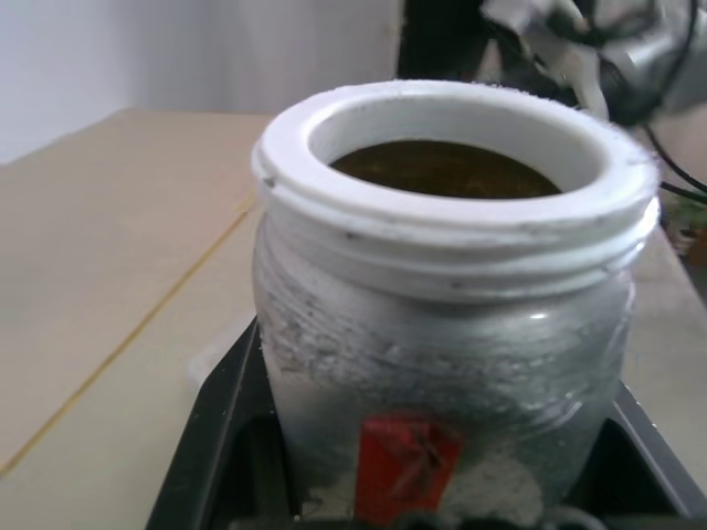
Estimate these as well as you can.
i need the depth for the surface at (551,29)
238 mm.
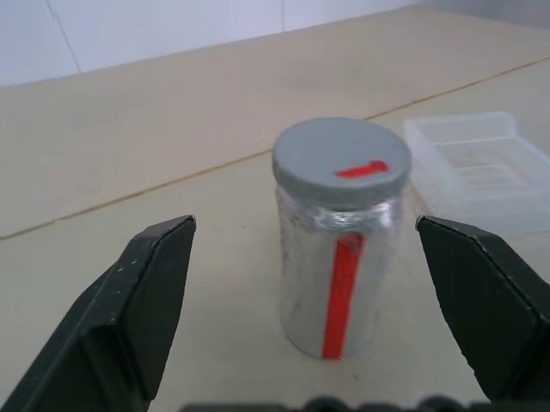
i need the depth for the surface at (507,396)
66 mm.
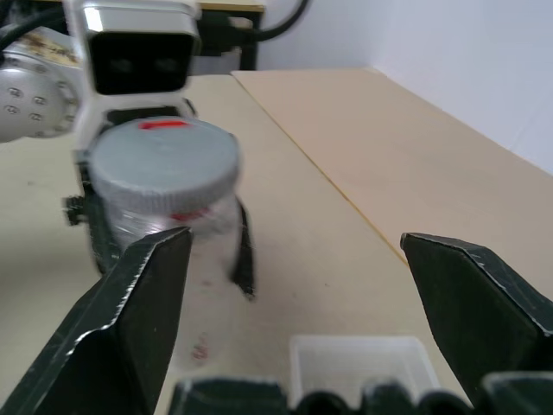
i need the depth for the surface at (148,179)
104 mm.
